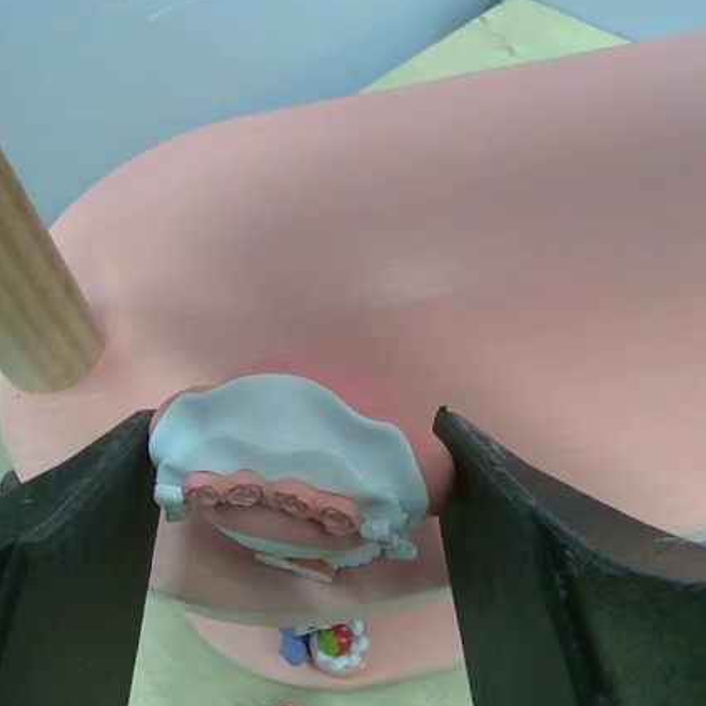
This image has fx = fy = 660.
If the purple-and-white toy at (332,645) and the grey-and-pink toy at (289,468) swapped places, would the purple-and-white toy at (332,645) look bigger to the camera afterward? Yes
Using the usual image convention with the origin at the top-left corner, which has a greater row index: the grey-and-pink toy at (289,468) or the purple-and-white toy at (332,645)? The purple-and-white toy
